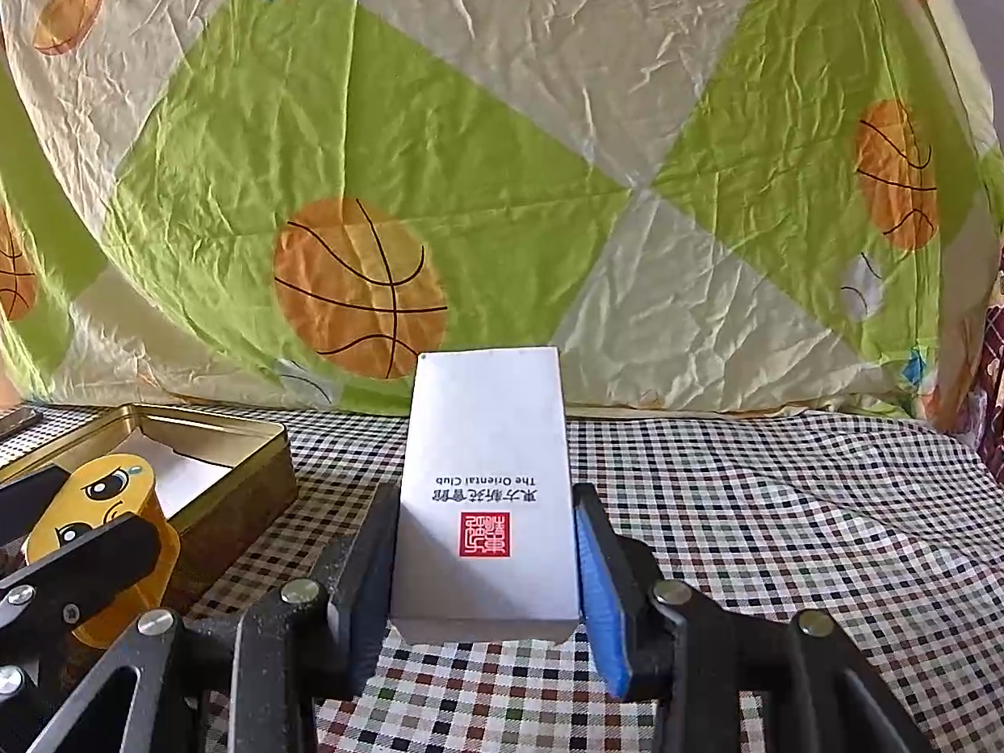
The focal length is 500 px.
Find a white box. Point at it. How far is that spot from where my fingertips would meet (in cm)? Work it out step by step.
Where the fingertips would meet: pixel (486, 505), depth ≈ 12.9 cm
White box: pixel (487, 513), depth ≈ 10.7 cm
Ahead = object depth − fingertip depth = 10.7 − 12.9 = -2.2 cm
Right of the fingertips ≈ 0.0 cm
Down from the fingertips ≈ -0.4 cm
Distance = √(ahead² + right² + down²) = √((-2.2)² + 0.0² + (-0.4)²) = 2.2 cm
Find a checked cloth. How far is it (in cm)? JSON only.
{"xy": [469, 750], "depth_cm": 14.9}
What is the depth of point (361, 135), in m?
0.369
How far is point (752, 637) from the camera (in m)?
0.067
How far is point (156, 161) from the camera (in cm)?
37.3
